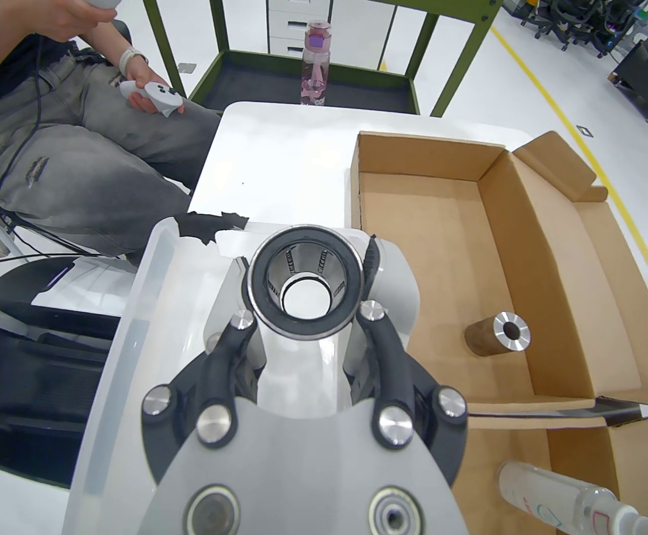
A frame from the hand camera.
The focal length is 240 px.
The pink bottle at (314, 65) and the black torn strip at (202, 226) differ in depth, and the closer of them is the black torn strip.
